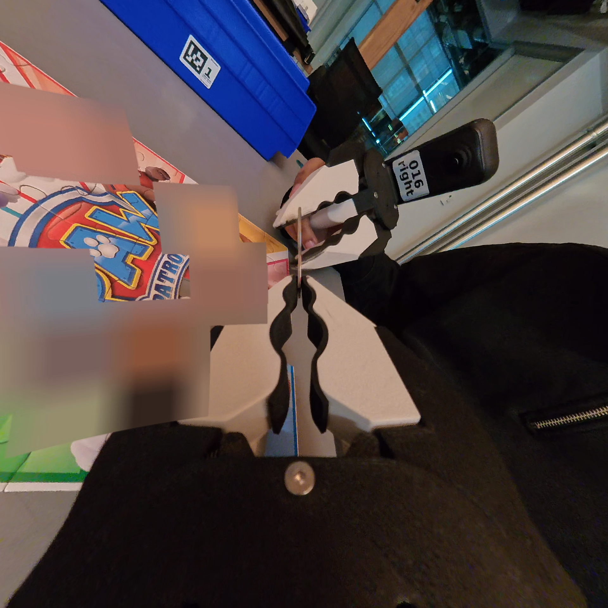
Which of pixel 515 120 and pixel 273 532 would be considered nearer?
pixel 273 532

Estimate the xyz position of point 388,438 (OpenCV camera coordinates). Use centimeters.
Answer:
(2.0, 3.2, 6.1)

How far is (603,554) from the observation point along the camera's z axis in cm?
17.3

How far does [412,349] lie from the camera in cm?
32.7

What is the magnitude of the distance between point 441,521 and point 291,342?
18.2 cm

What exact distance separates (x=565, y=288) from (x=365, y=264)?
217mm

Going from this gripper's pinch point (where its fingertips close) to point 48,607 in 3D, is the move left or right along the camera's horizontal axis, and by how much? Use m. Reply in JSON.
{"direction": "left", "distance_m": 0.037}

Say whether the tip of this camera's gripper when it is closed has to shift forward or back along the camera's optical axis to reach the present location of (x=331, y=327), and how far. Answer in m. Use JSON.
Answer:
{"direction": "back", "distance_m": 0.057}

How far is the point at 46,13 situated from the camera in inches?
8.12

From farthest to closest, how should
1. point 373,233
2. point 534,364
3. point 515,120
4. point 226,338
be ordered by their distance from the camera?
1. point 515,120
2. point 534,364
3. point 373,233
4. point 226,338

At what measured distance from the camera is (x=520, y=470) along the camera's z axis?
0.215 m

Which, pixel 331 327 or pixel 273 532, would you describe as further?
pixel 331 327

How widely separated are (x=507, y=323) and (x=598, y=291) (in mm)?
80

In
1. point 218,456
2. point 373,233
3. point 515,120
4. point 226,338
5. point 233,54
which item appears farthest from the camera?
point 515,120

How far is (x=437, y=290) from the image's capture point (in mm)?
362

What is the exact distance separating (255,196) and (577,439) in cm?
38.9

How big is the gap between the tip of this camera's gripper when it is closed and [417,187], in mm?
165

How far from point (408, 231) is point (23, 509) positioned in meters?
3.413

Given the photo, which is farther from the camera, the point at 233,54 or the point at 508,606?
the point at 233,54

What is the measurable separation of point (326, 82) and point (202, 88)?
2.084m

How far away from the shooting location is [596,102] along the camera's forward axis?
220.1 cm

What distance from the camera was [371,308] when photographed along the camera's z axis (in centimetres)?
41.2

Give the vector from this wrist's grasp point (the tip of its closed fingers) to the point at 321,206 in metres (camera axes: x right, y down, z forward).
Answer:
(0.012, -0.053, 0.025)

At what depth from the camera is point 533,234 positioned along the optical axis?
2.313 m

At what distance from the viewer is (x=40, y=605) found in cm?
3.9

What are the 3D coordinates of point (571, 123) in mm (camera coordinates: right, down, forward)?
(2429, -1633, 2314)

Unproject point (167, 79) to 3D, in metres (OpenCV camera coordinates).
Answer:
(-0.160, -0.264, 0.300)
